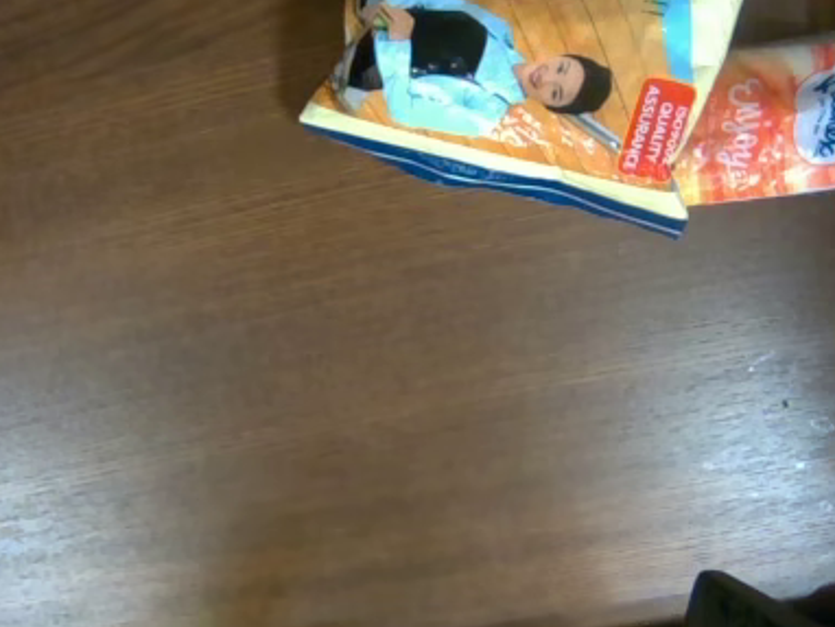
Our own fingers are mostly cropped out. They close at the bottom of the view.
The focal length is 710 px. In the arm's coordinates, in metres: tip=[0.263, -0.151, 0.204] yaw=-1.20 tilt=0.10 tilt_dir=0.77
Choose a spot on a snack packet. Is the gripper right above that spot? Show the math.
Snack packet: at (521, 81)
Where the gripper would land: (360, 263)
Offset right in the image ≈ 0.048 m
Offset up in the image ≈ 0.071 m
Image right, in the arm's axes = (cos(yaw), sin(yaw)) = (cos(-1.20), sin(-1.20)) = (0.362, -0.932)
Image up, in the arm's axes = (-sin(yaw), cos(yaw)) = (0.932, 0.362)
Move = offset right * image right + offset up * image up = 0.048 * (0.362, -0.932) + 0.071 * (0.932, 0.362) = (0.084, -0.019) m
New position = tip + move = (0.263, -0.151) + (0.084, -0.019) = (0.347, -0.170) m
Distance to move = sqrt(0.084^2 + (-0.019)^2) = 0.086 m
Lined up (within 0.02 m)? 0.086 >= 0.02, so no
